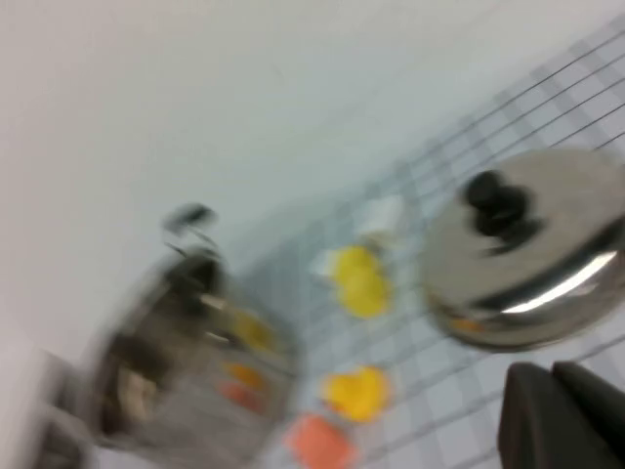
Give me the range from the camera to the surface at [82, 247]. 89.2 centimeters
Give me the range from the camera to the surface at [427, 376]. 50.3 centimeters
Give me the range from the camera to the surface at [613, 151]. 53.3 centimeters
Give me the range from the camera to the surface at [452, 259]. 52.8 centimeters
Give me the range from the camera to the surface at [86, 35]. 69.6 centimeters
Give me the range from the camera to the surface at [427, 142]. 76.9 centimeters
